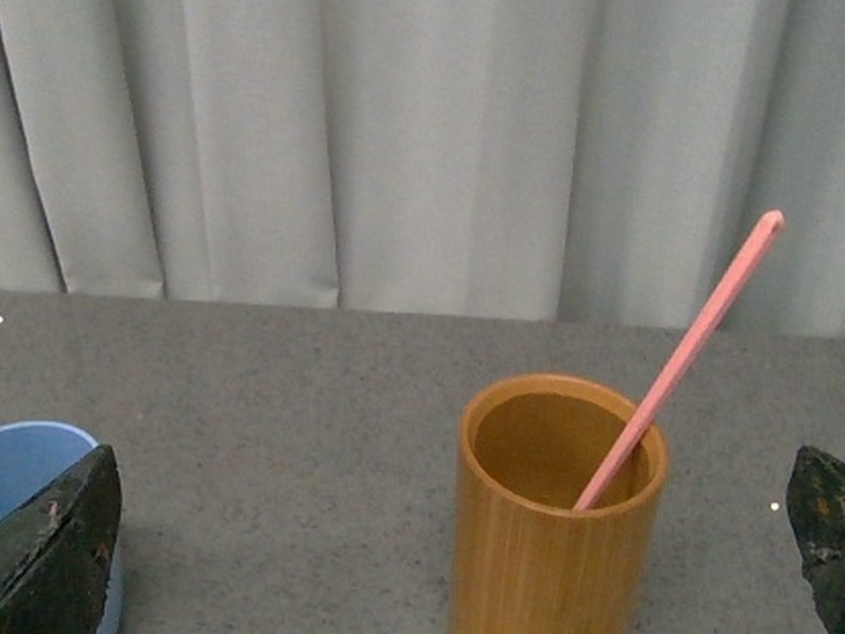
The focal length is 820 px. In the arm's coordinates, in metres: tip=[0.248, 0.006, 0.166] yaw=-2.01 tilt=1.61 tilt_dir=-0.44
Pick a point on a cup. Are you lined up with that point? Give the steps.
Cup: at (545, 571)
Where the gripper would land if lowered vertically: below the picture
Offset right in the picture ~ 0.053 m
Offset up in the picture ~ 0.146 m
Picture right, in the arm's axes = (cos(yaw), sin(yaw)) = (cos(-2.01), sin(-2.01)) = (-0.425, -0.905)
Picture up, in the arm's axes = (-sin(yaw), cos(yaw)) = (0.905, -0.425)
Move = offset right * picture right + offset up * picture up = 0.053 * (-0.425, -0.905) + 0.146 * (0.905, -0.425) = (0.110, -0.110) m
Goal = tip + move = (0.248, 0.006) + (0.110, -0.110) = (0.358, -0.104) m
Distance to move = sqrt(0.110**2 + (-0.110)**2) = 0.156 m
Lined up (within 0.02 m)? 0.156 >= 0.02, so no
